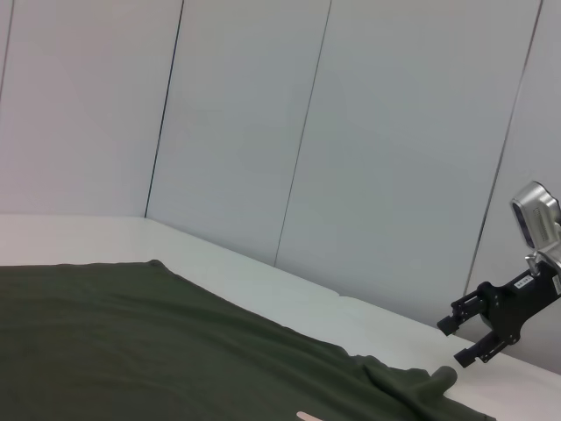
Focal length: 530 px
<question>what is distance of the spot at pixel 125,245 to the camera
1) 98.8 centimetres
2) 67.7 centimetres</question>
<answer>1</answer>
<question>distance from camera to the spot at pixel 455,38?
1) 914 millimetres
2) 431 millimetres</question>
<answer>1</answer>
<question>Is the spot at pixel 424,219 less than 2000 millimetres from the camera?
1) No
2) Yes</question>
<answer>2</answer>
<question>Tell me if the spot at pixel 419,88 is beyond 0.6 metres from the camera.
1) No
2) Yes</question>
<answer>2</answer>
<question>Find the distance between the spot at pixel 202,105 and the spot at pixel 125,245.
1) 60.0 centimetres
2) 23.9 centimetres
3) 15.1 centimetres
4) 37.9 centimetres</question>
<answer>4</answer>
